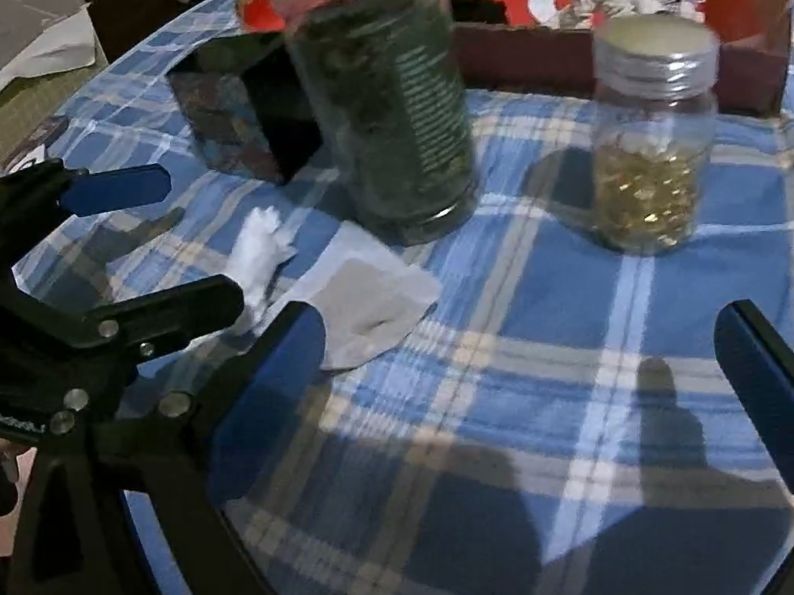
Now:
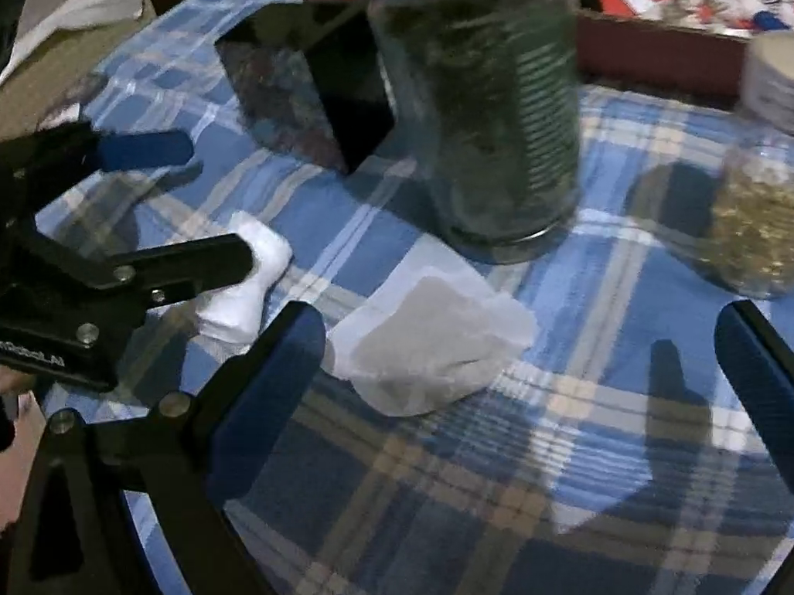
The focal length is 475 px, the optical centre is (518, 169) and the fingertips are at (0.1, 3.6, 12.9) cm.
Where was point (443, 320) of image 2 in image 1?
[362, 290]
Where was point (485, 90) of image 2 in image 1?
[375, 87]
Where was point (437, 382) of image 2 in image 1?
[357, 341]
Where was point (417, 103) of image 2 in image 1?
[323, 103]
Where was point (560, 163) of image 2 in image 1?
[449, 148]
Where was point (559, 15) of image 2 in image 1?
[430, 20]
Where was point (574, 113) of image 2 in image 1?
[459, 106]
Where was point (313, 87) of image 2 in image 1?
[250, 107]
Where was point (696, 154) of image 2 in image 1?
[583, 138]
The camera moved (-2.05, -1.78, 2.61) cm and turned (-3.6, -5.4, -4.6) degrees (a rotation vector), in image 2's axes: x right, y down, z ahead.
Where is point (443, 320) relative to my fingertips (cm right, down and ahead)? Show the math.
In image 1: (362, 290)
Lens distortion: small
Corrected for the turn = (362, 290) rotated by (3.6, 5.4, 4.6) degrees = (404, 245)
Shift in y = 245 − 320 = -75 px
Pixels from centre = 245 − 169 = 76 px
Depth = (focal length × move down − pixels from centre × move ahead) / shift = (475 × (-1.78) − 76 × 2.61) / (-75) = (-845.5 − 198.36) / (-75) = -1043.86 / (-75) = 13.9 cm
Right of the camera ≈ -2.3 cm
Down from the camera ≈ 4.6 cm
Offset = (right, down, depth) − fingertips = (-2.3, 4.6, 13.9) − (0.1, 3.6, 12.9) = (-2.4, 1.0, 1.0) cm
Is that point where the fingertips would close? maybe
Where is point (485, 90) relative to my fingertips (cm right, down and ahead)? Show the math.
In image 1: (375, 87)
Lens distortion: too large to triangulate
Depth by eye ≈ 11.8 cm
Right of the camera = (x − centre x) × depth / focal length = (485 − 518) × 11.8 / 475 = -0.8 cm
Down from the camera = (y − centre y) × depth / focal length = (90 − 169) × 11.8 / 475 = -2.0 cm
Offset = (right, down, depth) − fingertips = (-0.8, -2.0, 11.8) − (0.1, 3.6, 12.9) = (-0.9, -5.6, -1.1) cm
Is that point where the fingertips would close? no
